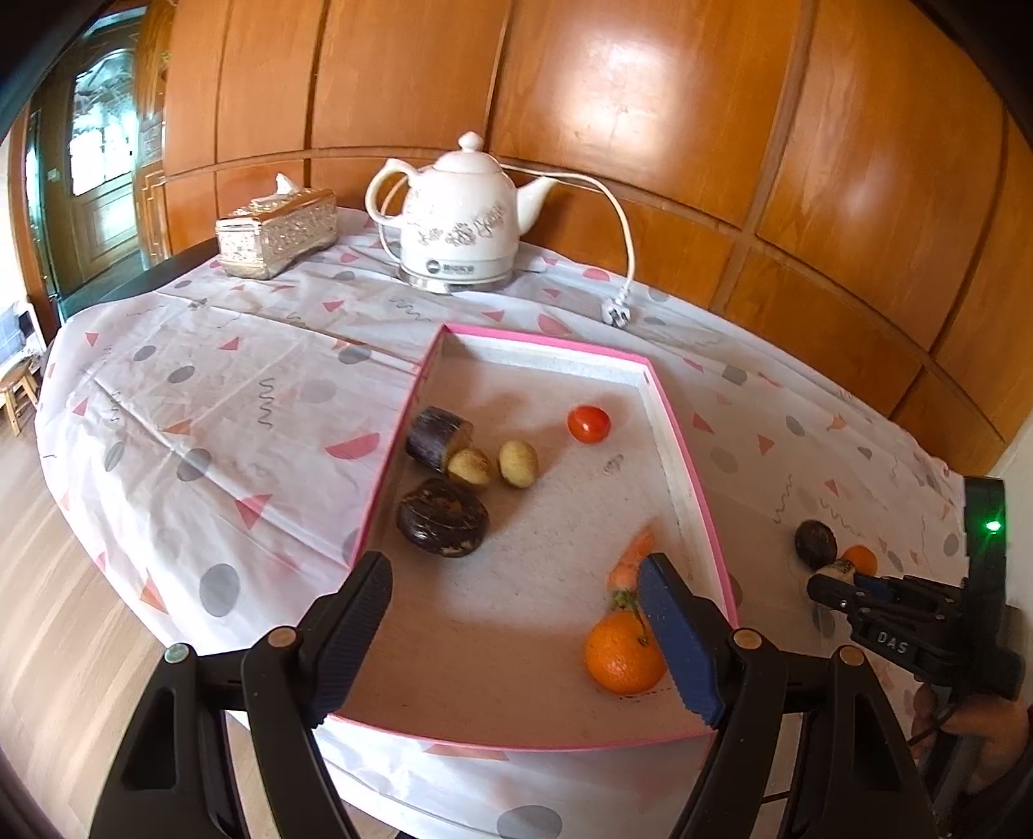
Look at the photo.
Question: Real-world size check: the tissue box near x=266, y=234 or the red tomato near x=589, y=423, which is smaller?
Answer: The red tomato.

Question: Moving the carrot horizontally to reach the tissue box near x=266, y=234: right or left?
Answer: Left.

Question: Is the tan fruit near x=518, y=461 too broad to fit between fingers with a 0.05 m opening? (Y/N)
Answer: N.

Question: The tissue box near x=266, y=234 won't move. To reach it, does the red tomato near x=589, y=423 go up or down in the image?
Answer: Up.

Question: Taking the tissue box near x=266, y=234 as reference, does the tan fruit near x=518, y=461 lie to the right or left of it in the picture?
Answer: Right.

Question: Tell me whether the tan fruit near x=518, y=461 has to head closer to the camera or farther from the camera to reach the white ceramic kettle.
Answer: Farther.

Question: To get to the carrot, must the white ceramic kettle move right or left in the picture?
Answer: Right.

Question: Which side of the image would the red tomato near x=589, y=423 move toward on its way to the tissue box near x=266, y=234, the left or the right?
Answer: Left.

